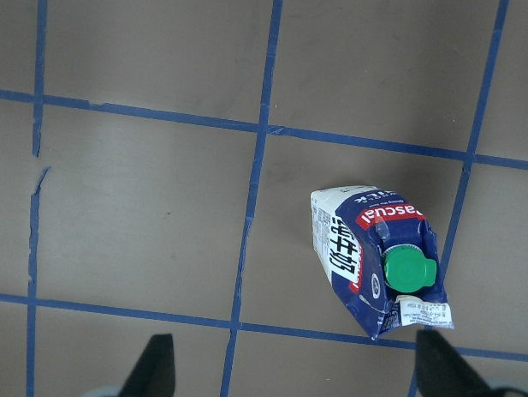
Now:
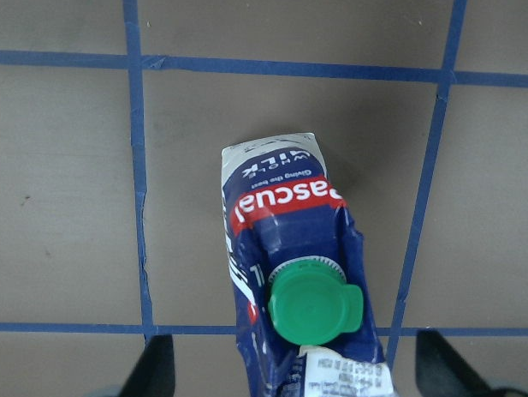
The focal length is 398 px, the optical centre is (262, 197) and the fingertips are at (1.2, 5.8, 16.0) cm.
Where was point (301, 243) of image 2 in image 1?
[402, 236]
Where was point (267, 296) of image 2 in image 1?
[383, 262]
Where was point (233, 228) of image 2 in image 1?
[362, 226]
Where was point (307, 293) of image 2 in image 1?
[407, 261]
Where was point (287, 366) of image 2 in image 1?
[390, 306]
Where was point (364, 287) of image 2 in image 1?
[437, 260]
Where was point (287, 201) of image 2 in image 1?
[393, 214]
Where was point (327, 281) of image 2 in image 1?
[417, 256]
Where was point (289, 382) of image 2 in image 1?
[390, 315]
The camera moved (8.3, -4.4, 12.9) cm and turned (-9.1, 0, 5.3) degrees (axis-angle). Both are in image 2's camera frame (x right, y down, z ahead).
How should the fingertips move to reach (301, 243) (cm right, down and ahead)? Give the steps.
Match in image 1: (402, 236)
Lens distortion: small
Without the rotation = (402, 236) rotated by (9.1, 0, -5.3) degrees = (402, 160)
Shift in x = 402 - 301 = 101 px
Pixels from centre = 402 - 262 = 140 px
Depth = (focal length × move right - pixels from centre × move ahead) / shift = (398 × 8.3 - 140 × 12.9) / 101 = (3303.4 - 1806) / 101 = 1497.4 / 101 = 14.8 cm
Right of the camera = (x - centre x) × depth / focal length = (301 - 262) × 14.8 / 398 = 1.5 cm
Down from the camera = (y - centre y) × depth / focal length = (243 - 197) × 14.8 / 398 = 1.7 cm
Offset = (right, down, depth) - fingertips = (1.5, 1.7, 14.8) - (1.2, 5.8, 16.0) = (0.3, -4.1, -1.2) cm
Between the fingers? no
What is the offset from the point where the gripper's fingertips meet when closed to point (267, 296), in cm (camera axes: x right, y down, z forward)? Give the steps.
Match in image 1: (383, 262)
Lens distortion: small
Without the rotation = (383, 262) rotated by (9.1, 0, -5.3) degrees = (384, 187)
Shift in x = 384 - 267 = 117 px
Pixels from centre = 384 - 262 = 122 px
Depth = (focal length × move right - pixels from centre × move ahead) / shift = (398 × 8.3 - 122 × 12.9) / 117 = (3303.4 - 1573.8) / 117 = 1729.6 / 117 = 14.8 cm
Right of the camera = (x - centre x) × depth / focal length = (267 - 262) × 14.8 / 398 = 0.2 cm
Down from the camera = (y - centre y) × depth / focal length = (296 - 197) × 14.8 / 398 = 3.7 cm
Offset = (right, down, depth) - fingertips = (0.2, 3.7, 14.8) - (1.2, 5.8, 16.0) = (-1.0, -2.1, -1.2) cm
Between the fingers? no
